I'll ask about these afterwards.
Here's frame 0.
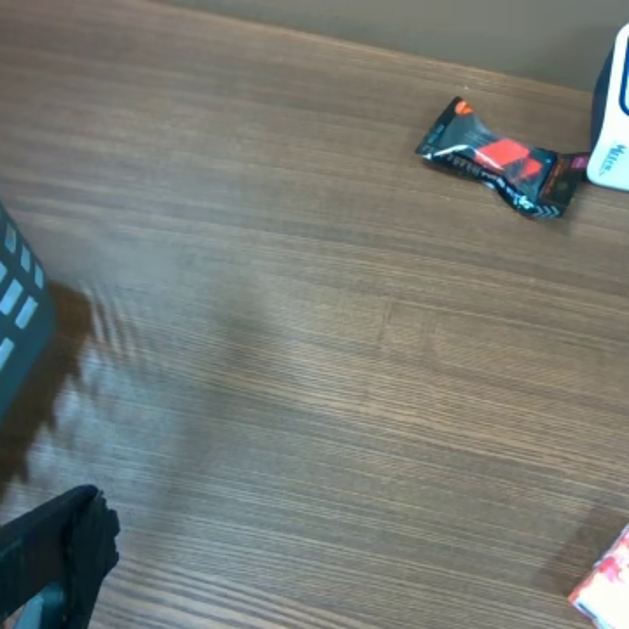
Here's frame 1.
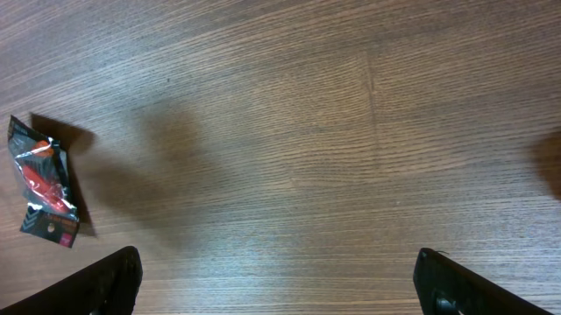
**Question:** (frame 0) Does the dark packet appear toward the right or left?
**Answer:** right

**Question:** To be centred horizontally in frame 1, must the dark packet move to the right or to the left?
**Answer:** right

